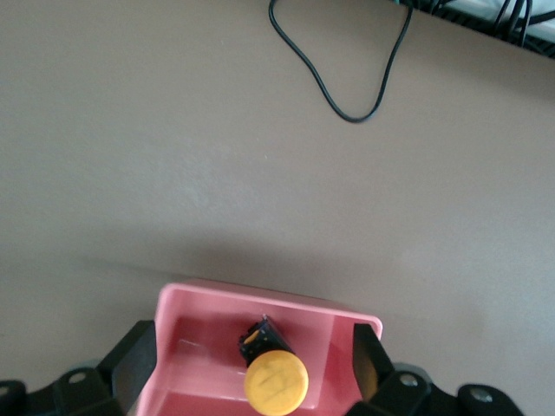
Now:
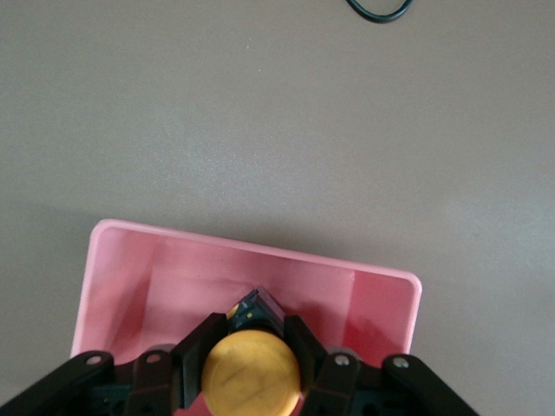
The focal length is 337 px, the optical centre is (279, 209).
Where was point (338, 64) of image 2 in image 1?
[324, 152]
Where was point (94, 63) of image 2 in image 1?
[139, 149]
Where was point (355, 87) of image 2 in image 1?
[336, 169]
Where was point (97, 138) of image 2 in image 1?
[140, 207]
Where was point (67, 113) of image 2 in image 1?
[117, 188]
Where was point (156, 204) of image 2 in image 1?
[185, 258]
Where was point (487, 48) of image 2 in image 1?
[431, 142]
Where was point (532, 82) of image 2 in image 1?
[462, 167]
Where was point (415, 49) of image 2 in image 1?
[380, 142]
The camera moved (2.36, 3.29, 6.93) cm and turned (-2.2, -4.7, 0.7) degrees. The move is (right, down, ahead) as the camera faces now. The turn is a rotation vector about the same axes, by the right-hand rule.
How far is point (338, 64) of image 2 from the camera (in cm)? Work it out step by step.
Same point in image 1: (324, 152)
Lens distortion: small
Corrected for the turn = (324, 152) rotated by (2.2, 4.7, -0.7) degrees = (352, 137)
Disparity in y = 137 - 64 = 73 px
Pixels from centre = 137 - 209 = -72 px
Depth = (focal length * move down - pixels from centre * move ahead) / disparity = (337 * 3.29 - (-72) * 6.93) / 73 = (1108.73 - (-498.96)) / 73 = 1607.69 / 73 = 22.0 cm
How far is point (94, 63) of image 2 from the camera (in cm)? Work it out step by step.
Same point in image 1: (139, 149)
Lens distortion: small
Corrected for the turn = (139, 149) rotated by (2.2, 4.7, -0.7) degrees = (169, 139)
Disparity in y = 139 - 63 = 76 px
Pixels from centre = 139 - 209 = -70 px
Depth = (focal length * move down - pixels from centre * move ahead) / disparity = (337 * 3.29 - (-70) * 6.93) / 76 = (1108.73 - (-485.1)) / 76 = 1593.83 / 76 = 21.0 cm
